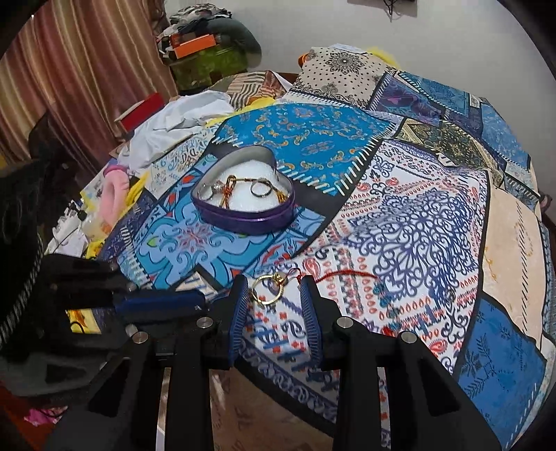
* **depth reading for the spot at pixel (268, 405):** 8.3 centimeters
* **measured depth of the spot at pixel (329, 107):** 33.4 centimeters
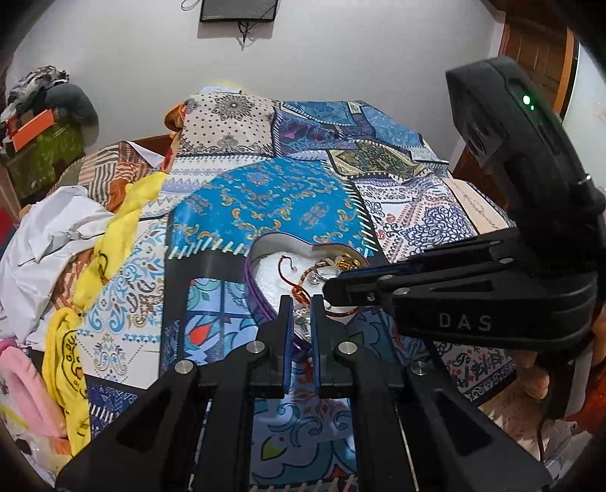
* **depth reading for the spot at pixel (353, 210):** 27.6 centimeters
* **measured depth of the spot at pixel (263, 58):** 100.0 centimeters
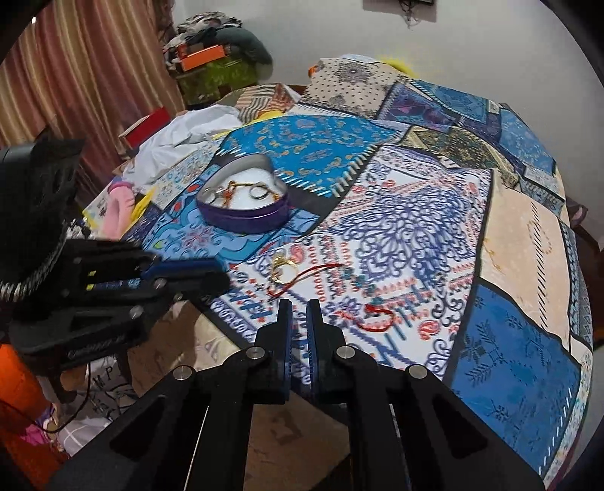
* **depth reading for the spot at pixel (277, 362):** 7.6 centimeters
* **measured depth of the spot at pixel (101, 270):** 11.9 centimeters
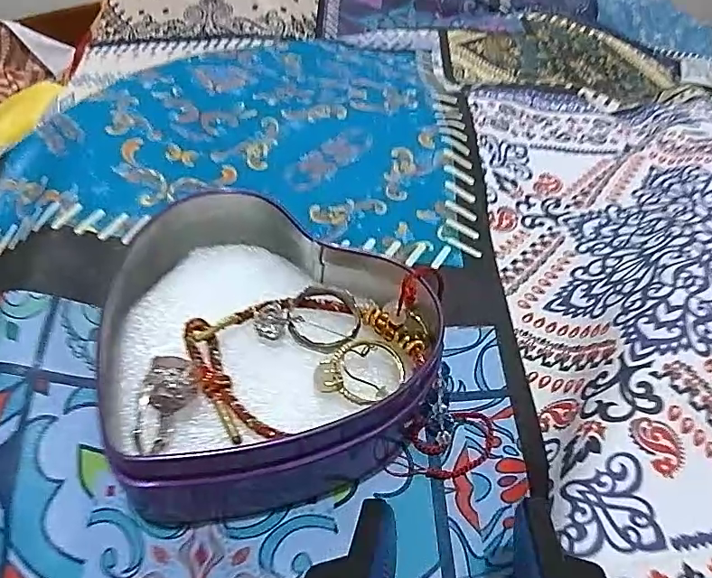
* **depth reading for the spot at pixel (432, 271):** 21.4 centimeters
* **measured depth of the spot at pixel (625, 275):** 18.9 centimeters
